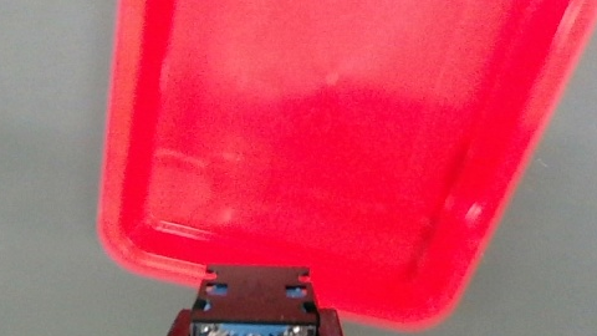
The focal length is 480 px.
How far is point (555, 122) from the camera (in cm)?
32.1
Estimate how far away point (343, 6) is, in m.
0.293
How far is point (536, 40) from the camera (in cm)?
29.1
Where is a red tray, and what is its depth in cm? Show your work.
Position in the image: (348, 50)
Edge pixels: (115, 59), (554, 101)
Apparent size = √((554 − 115)² + (101 − 59)²) = 441 px
Actual size ≈ 26.7 cm
Distance = focal length × actual size ÷ apparent size = 480 × 26.7 ÷ 441 = 29.1 cm
